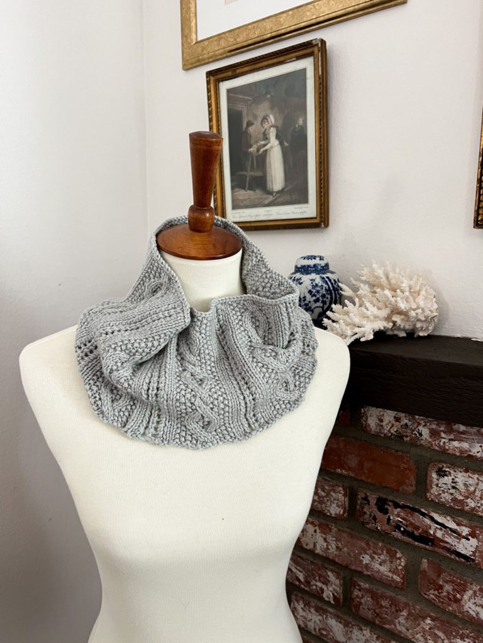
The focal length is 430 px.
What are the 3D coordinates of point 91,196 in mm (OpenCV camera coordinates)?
(-380, -318, 1092)

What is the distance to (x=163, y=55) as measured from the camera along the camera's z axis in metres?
1.19

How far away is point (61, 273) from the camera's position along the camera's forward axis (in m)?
1.04

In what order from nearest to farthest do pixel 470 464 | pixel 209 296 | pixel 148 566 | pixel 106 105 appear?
pixel 148 566 → pixel 209 296 → pixel 470 464 → pixel 106 105

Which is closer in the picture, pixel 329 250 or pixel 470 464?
pixel 470 464

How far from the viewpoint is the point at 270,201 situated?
100 centimetres

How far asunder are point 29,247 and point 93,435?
24.2 inches

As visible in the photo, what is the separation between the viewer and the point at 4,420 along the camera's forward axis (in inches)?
37.1

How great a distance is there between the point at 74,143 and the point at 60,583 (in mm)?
1081

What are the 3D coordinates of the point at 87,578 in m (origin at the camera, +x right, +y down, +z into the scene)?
(-0.41, 0.68, 1.14)

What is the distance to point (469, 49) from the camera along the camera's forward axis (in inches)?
28.9

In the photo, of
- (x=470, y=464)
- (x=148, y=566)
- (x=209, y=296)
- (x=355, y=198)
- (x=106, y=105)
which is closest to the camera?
(x=148, y=566)

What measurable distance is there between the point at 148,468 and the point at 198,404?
9 cm

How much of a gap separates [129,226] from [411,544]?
1.02m

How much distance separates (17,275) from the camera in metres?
0.95

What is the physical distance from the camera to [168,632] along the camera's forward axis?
52 centimetres

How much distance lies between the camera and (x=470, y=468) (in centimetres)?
74

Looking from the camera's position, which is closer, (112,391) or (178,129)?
(112,391)

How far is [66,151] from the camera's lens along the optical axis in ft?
3.35

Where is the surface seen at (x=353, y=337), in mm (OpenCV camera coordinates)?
(191, 27, 736)

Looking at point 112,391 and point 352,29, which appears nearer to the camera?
point 112,391

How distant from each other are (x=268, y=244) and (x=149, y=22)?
2.41ft

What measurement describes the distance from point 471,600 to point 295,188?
855 millimetres
